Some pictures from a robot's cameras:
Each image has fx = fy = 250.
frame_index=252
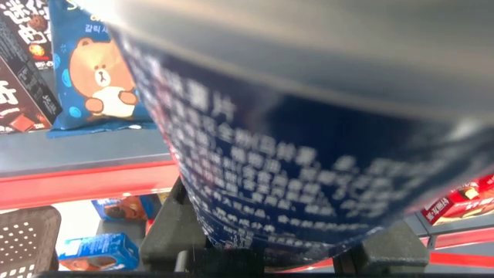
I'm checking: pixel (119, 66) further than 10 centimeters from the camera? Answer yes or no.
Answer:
yes
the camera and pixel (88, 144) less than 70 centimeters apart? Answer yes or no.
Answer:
yes
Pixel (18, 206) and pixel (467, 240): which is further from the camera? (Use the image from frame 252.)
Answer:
pixel (467, 240)
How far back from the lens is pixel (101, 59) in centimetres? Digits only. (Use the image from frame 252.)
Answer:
27.6
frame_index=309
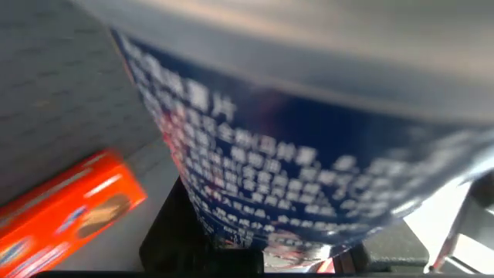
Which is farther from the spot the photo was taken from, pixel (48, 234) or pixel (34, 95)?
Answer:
pixel (48, 234)
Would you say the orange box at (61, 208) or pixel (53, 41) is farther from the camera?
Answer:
orange box at (61, 208)
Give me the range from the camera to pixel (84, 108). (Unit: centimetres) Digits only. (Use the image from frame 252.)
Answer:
29.9
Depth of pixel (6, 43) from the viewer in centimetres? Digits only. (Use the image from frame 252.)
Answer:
27.8
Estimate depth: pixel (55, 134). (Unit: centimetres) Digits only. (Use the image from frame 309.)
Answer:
27.7
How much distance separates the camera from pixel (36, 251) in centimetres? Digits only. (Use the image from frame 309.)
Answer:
28.9
